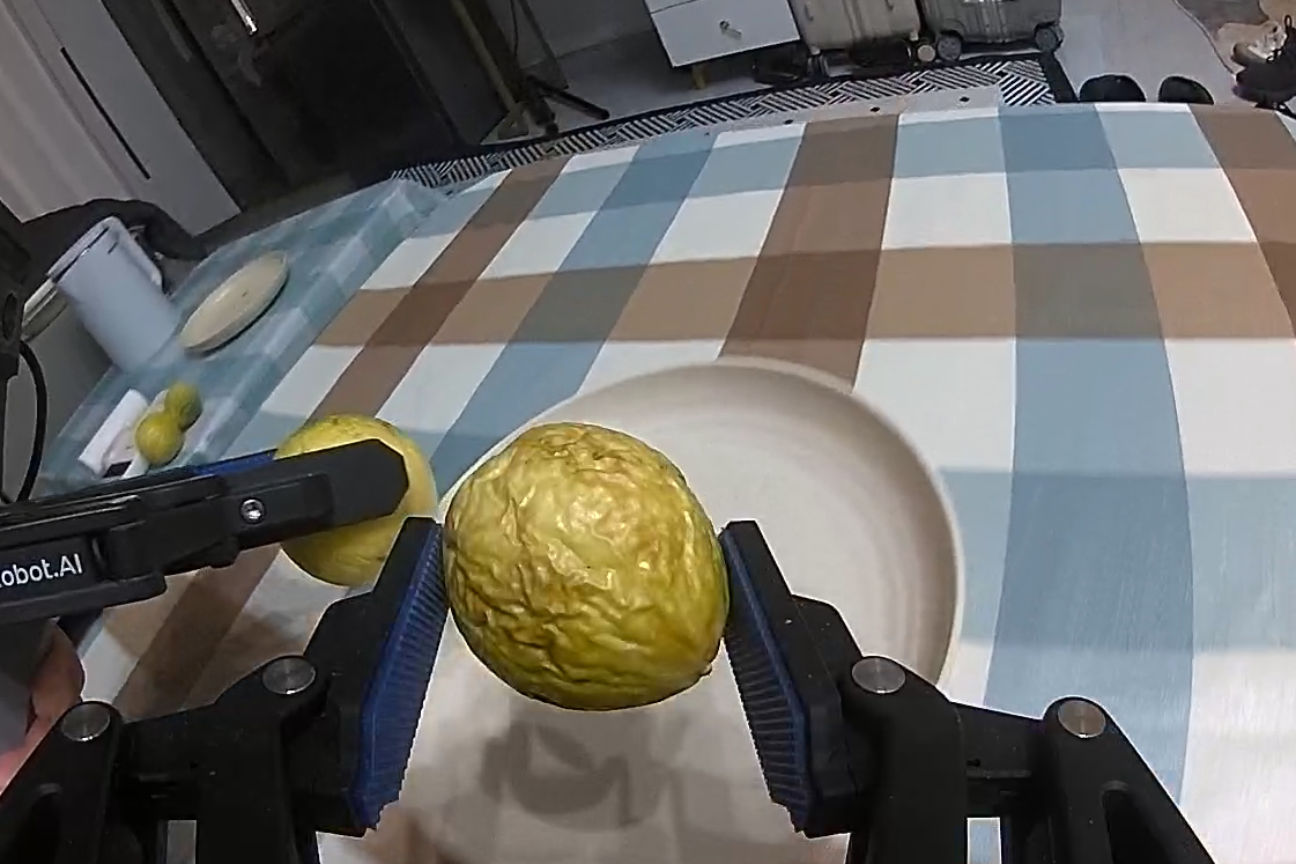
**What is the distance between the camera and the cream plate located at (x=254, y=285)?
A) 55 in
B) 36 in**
B

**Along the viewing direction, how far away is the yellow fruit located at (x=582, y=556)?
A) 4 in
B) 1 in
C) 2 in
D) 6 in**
A

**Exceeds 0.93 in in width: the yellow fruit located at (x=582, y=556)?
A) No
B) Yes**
B

